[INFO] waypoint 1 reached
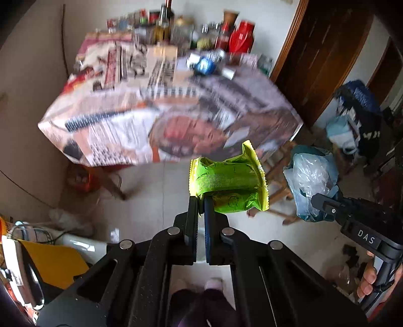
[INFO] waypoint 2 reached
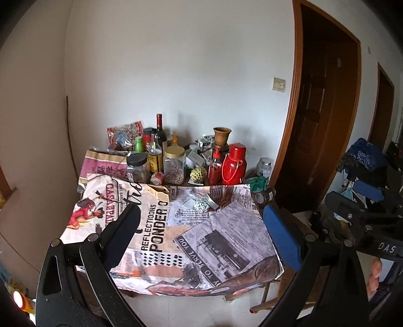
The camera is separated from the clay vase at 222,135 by 68.4 centimeters.
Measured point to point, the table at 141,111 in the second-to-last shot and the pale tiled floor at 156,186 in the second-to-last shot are 73.7 centimeters apart.
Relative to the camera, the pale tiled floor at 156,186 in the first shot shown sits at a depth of 97.5 centimeters.
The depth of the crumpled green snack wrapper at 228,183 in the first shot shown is 12.4 centimeters.
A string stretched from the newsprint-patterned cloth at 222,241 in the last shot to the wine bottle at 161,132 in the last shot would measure 53.9 centimeters.
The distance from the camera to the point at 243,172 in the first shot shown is 13.1 centimeters.
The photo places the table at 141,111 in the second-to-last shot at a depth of 30.8 centimeters.
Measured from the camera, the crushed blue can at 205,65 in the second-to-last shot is 38.1 centimeters away.
